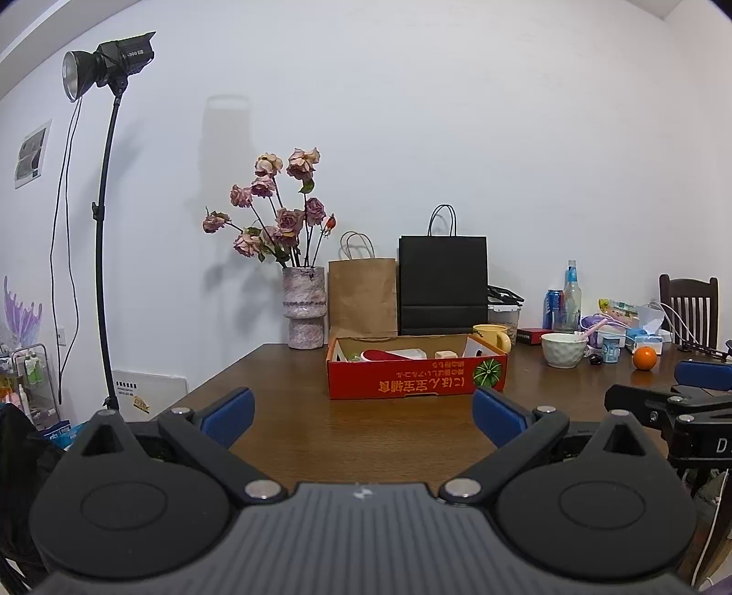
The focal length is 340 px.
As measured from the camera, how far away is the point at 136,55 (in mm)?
681

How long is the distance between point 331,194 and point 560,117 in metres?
0.906

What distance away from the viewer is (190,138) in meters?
1.063

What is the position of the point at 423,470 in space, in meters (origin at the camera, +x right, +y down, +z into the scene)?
(0.068, 0.191, 0.359)

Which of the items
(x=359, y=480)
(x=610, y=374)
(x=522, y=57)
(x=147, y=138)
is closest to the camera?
(x=359, y=480)

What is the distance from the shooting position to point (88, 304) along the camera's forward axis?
3.759ft

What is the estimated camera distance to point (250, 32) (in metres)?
1.008

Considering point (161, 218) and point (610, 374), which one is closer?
point (610, 374)

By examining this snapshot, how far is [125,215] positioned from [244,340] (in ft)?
2.419

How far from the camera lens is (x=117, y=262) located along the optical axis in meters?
1.122

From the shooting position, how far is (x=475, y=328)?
0.874 meters

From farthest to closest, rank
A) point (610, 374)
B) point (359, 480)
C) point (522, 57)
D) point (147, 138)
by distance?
point (147, 138) > point (522, 57) > point (610, 374) > point (359, 480)

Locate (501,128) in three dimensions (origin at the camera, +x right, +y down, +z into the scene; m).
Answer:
(0.474, -0.612, 1.004)

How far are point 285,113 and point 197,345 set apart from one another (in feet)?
2.909

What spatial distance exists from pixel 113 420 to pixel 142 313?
132.9cm

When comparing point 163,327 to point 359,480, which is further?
point 163,327

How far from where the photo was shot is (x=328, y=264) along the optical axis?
107.8cm

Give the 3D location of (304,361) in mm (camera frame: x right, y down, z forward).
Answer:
(-154, 143, 856)

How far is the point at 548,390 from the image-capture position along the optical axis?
1.883 feet

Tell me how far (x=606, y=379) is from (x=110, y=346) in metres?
1.704

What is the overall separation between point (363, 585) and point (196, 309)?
1243 mm

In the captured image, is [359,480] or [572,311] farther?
[572,311]

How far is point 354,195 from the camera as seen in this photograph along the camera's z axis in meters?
1.057
